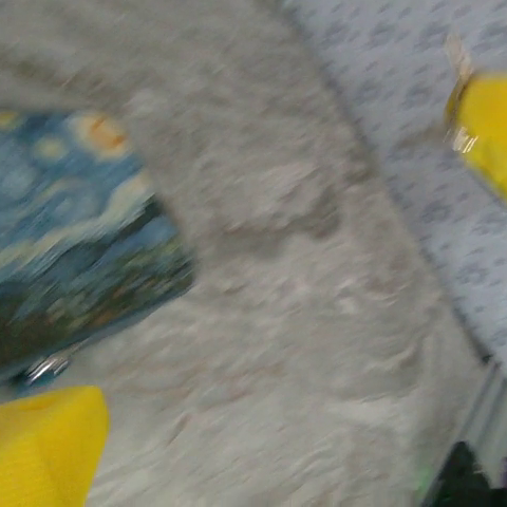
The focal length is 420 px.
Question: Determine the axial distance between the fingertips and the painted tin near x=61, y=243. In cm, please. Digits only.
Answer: 12.4

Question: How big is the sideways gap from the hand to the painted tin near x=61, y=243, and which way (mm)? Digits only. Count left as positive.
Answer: 128

